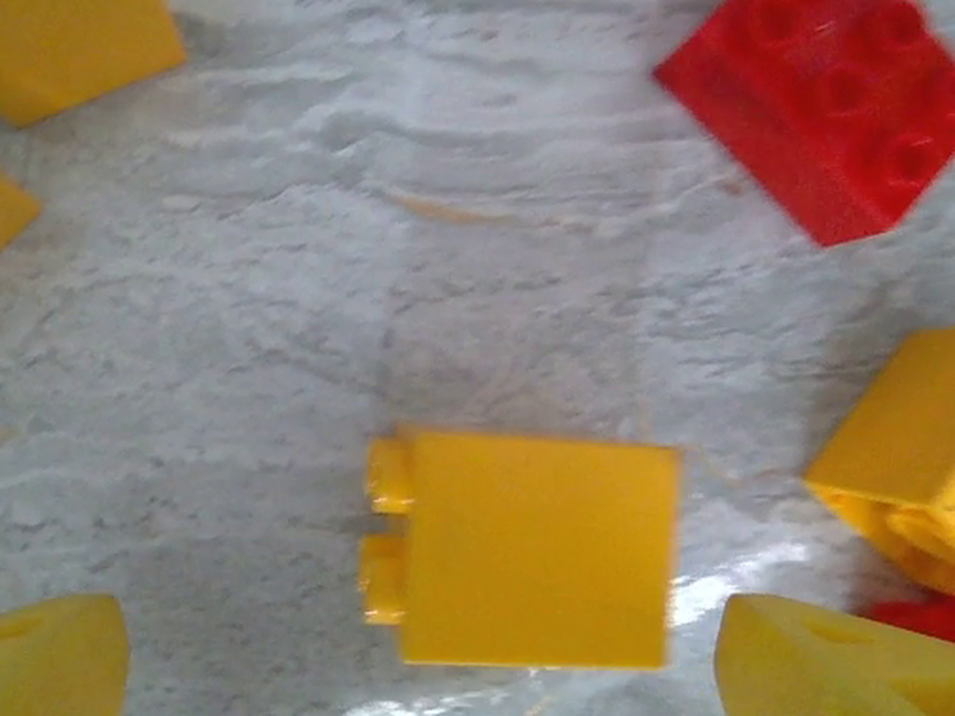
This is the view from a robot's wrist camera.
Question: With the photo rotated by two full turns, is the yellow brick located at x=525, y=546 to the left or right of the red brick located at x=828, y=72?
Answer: Left

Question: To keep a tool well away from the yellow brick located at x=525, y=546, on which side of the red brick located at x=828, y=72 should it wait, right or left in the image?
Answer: Right

